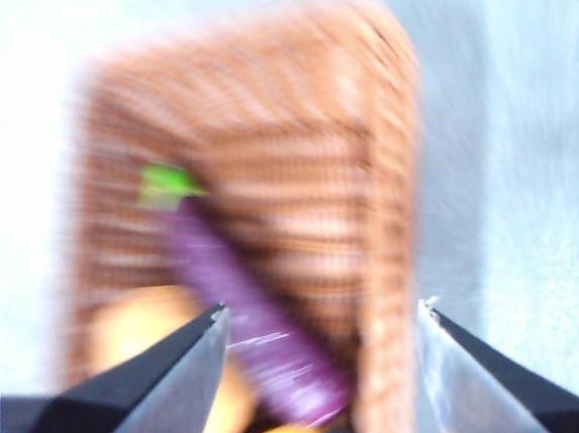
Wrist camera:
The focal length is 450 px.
Prompt: You're trying to reach the eggplant at (x=258, y=324). Move left or right?
Response: left

Prompt: Check the distance from my fingertips to the basket at (x=389, y=188).
Response: 2.6 in

Prompt: Up or down from the gripper's aim in the wrist cam: how far to the eggplant at (x=258, y=324)?
Response: down 1.8 in

Prompt: How far should I advance the hand so its fingertips are level with the eggplant at (x=258, y=324)?
Response: 2.6 in

